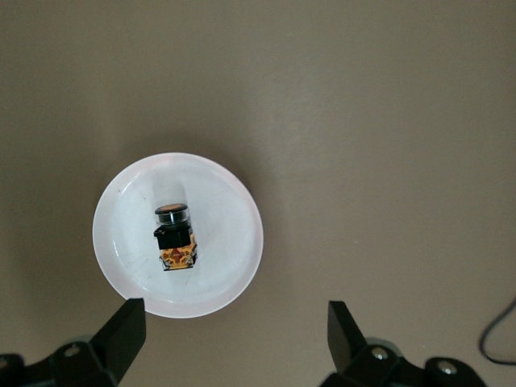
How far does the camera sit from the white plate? 35.1 cm.
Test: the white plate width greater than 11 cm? Yes.
